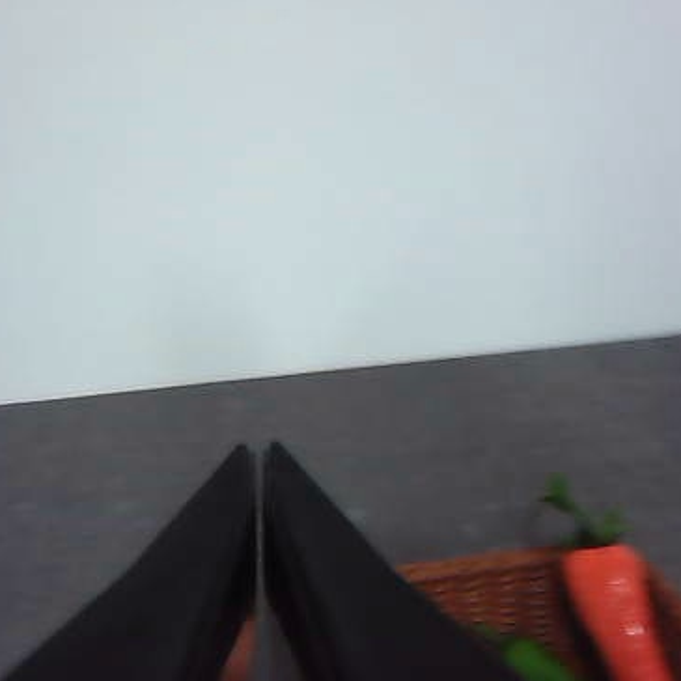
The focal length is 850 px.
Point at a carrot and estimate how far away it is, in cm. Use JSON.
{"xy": [605, 571], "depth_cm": 45.7}
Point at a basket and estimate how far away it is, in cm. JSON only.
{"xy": [510, 590], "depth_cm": 49.1}
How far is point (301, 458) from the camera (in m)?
0.69
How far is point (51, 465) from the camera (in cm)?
70.4
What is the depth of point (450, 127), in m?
0.73
